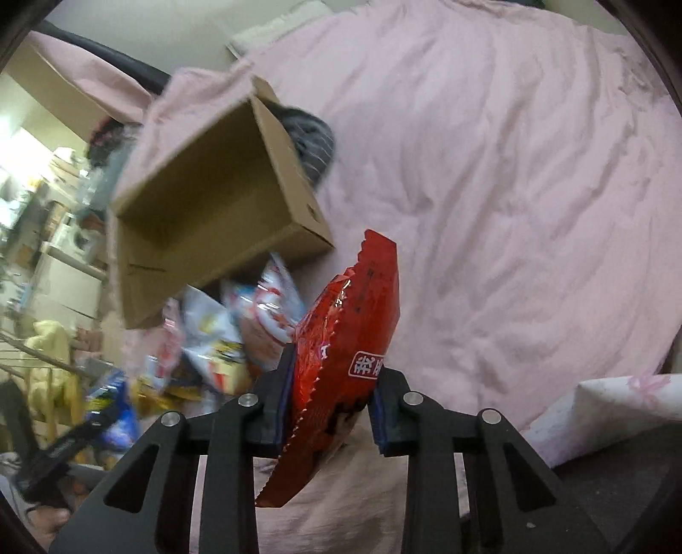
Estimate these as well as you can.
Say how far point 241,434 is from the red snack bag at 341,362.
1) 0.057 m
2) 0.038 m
2) 0.038 m
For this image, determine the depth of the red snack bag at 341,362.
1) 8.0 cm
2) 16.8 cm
1) 8.0 cm
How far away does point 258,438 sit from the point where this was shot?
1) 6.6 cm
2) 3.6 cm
1) 6.6 cm
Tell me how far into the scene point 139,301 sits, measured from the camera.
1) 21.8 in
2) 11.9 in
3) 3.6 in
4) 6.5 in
2) 11.9 in
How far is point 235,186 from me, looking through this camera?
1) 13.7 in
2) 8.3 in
1) 13.7 in
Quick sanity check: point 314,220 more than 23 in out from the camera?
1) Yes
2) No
2) No
